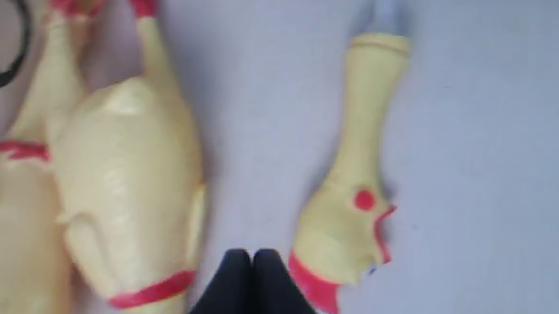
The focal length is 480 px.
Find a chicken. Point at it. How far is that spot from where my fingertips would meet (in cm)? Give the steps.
Where the fingertips would meet: pixel (254, 282), depth ≈ 12.0 cm
Chicken: pixel (124, 139), depth ≈ 25.1 cm
Forward = object depth - fingertip depth = 25.1 - 12.0 = 13.1 cm
Right of the fingertips ≈ -6.7 cm
Down from the fingertips ≈ -4.0 cm
Total distance = √(forward² + right² + down²) = √(13.1² + (-6.7)² + (-4.0)²) = 15.2 cm
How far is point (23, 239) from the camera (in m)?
0.28
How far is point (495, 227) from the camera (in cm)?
28.9
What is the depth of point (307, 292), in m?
0.28
